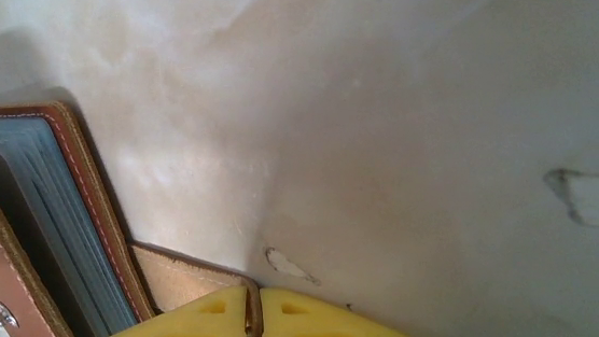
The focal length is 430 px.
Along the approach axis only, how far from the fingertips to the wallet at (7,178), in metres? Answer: About 0.012m.
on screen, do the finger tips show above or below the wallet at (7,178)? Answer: Below.
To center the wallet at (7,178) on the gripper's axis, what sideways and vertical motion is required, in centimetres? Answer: Left 5.5cm, up 2.6cm.
